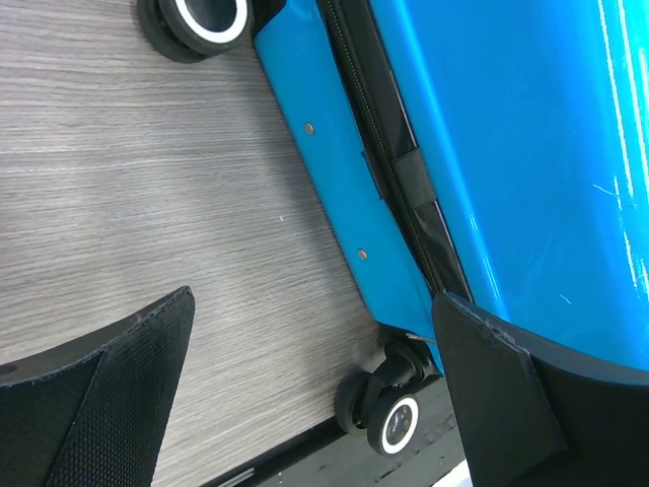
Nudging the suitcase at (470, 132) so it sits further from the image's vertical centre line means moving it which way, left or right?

right

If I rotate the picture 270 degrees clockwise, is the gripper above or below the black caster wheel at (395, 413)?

below

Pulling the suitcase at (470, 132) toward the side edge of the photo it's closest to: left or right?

right

